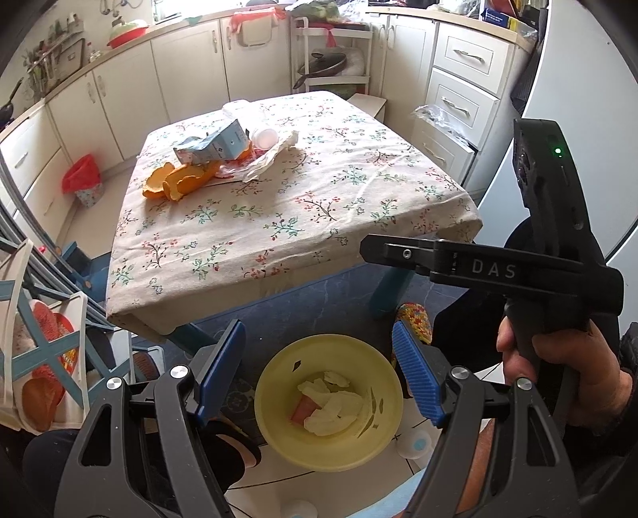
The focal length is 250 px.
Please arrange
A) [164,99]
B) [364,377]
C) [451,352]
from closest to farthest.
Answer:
[451,352] → [364,377] → [164,99]

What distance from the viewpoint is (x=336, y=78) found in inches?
39.78

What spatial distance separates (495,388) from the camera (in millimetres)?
66

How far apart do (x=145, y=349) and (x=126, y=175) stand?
1.161 meters

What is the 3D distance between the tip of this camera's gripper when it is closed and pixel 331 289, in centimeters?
58.1

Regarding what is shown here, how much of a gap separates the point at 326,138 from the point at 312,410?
0.574m

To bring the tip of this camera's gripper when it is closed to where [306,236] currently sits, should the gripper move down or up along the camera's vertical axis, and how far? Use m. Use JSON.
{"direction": "up", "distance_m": 0.058}

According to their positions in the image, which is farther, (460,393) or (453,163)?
(453,163)

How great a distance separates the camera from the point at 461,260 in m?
0.092

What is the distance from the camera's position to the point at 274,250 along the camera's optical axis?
246 mm

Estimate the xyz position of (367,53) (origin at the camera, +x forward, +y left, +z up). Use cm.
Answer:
(95.9, -26.7, 110.8)

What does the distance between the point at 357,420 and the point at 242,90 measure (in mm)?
1551

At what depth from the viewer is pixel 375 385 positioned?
1.344 ft

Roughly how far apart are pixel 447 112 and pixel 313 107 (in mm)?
613

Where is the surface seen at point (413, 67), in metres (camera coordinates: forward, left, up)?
(0.764, -0.418, 0.836)

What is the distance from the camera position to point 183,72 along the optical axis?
34.12 inches

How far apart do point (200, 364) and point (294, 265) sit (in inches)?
6.69

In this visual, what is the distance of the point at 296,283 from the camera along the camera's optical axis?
26.7 cm

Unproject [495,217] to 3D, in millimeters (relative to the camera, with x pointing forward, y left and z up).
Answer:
(588, -531, 125)

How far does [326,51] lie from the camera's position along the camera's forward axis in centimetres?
94.6

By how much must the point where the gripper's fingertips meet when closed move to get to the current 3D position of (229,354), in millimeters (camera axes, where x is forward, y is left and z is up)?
(-33, 38, -7)

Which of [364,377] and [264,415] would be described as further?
[364,377]

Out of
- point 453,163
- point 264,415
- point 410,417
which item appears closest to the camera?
point 264,415

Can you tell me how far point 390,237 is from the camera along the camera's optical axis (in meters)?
0.147

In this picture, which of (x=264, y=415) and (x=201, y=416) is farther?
(x=264, y=415)

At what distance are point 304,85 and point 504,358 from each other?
4.389 feet

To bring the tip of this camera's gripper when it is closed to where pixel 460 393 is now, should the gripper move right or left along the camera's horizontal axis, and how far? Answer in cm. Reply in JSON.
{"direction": "right", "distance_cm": 4.7}
